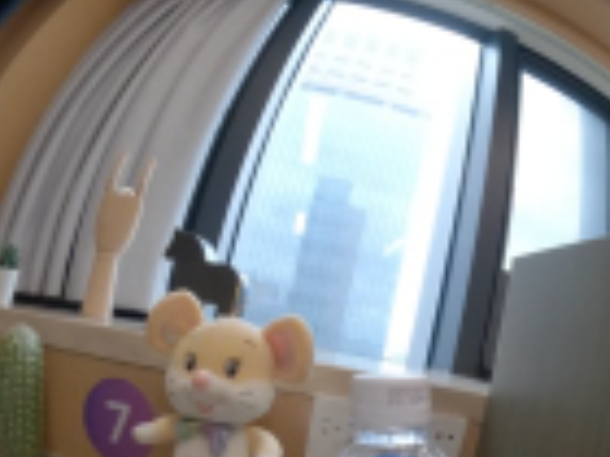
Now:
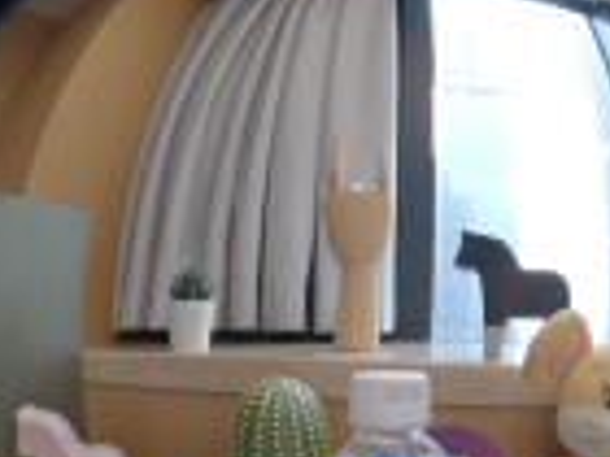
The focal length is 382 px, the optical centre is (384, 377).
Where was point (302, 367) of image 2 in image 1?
[43, 322]
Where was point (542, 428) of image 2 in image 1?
hidden
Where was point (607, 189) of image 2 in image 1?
[424, 208]
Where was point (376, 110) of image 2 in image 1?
[199, 119]
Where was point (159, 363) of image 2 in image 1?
out of view
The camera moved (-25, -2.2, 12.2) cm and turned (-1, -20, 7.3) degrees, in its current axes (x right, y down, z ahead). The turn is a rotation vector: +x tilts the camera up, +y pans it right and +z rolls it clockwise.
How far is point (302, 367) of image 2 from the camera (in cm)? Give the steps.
Same point in image 1: (43, 322)
Lens distortion: too large to triangulate
Depth: about 37.8 cm
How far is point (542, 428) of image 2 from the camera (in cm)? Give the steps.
Same point in image 1: hidden, so can't triangulate
Depth: about 36.9 cm
